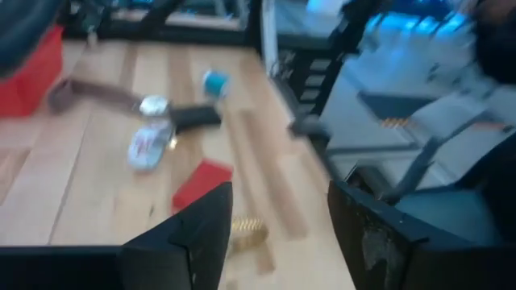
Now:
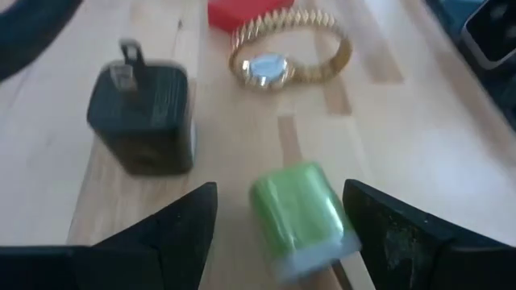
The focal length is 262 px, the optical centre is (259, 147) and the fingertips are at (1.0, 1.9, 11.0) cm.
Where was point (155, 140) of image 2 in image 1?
out of view
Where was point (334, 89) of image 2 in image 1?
[262, 250]
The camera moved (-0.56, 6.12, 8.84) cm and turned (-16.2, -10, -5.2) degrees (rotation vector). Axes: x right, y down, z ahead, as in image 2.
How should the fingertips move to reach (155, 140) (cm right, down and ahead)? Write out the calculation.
In image 1: out of view, so can't triangulate
Depth by eye ≈ 9.1 cm
Right of the camera = (x − centre x) × depth ÷ focal length = (155 − 259) × 9.1 ÷ 262 = -3.6 cm
Down from the camera = (y − centre y) × depth ÷ focal length = (140 − 147) × 9.1 ÷ 262 = -0.2 cm
From the fingertips = (right, down, depth) − fingertips = (-3.6, -0.2, 9.1) − (1.0, 1.9, 11.0) = (-4.6, -2.1, -1.9) cm
Would the fingertips close on that exact spot? no
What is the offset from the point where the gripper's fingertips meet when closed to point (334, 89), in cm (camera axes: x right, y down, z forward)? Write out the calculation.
In image 1: (262, 250)
Lens distortion: small
Without the rotation = (262, 250) rotated by (16.2, 10, 5.2) degrees = (301, 174)
Disparity in y = 174 − 89 = 85 px
Pixels from centre = 174 − 147 = 27 px
Depth = (focal length × move down − pixels from centre × move ahead) ÷ disparity = (262 × 6.12 − 27 × 8.84) ÷ 85 = (1603.44 − 238.68) ÷ 85 = 1364.76 ÷ 85 = 16.1 cm
Right of the camera = (x − centre x) × depth ÷ focal length = (334 − 259) × 16.1 ÷ 262 = 4.6 cm
Down from the camera = (y − centre y) × depth ÷ focal length = (89 − 147) × 16.1 ÷ 262 = -3.6 cm
From the fingertips = (right, down, depth) − fingertips = (4.6, -3.6, 16.1) − (1.0, 1.9, 11.0) = (3.6, -5.5, 5.1) cm
Would the fingertips close on that exact spot? no
